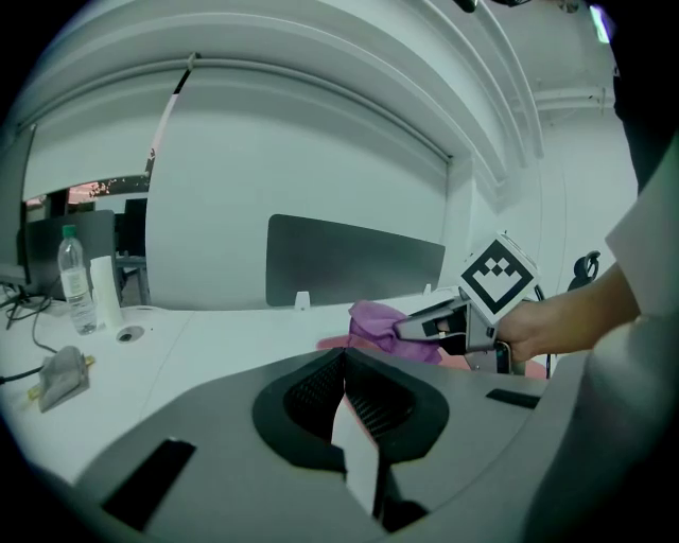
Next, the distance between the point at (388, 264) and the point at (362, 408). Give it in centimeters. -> around 50.6 centimeters
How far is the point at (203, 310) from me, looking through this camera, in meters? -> around 0.524 meters
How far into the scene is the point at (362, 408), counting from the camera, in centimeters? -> around 8.1 centimeters
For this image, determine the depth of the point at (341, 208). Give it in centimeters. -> around 71.2 centimeters
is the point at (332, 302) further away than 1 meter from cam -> no
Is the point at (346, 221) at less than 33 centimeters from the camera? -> no
